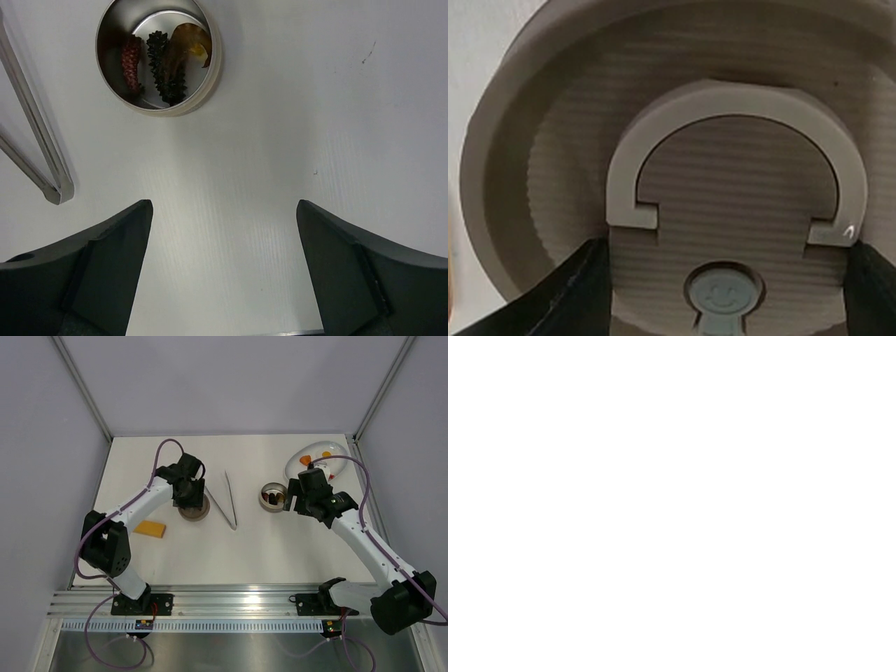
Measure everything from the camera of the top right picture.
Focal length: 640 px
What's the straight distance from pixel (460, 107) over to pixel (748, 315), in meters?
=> 0.138 meters
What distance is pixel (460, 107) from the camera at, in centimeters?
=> 23.5 centimeters
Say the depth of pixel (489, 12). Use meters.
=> 0.219 meters
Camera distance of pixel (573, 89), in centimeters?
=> 12.6 centimeters
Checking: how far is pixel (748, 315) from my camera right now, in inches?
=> 5.9 inches
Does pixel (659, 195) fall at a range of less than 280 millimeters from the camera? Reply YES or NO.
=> YES
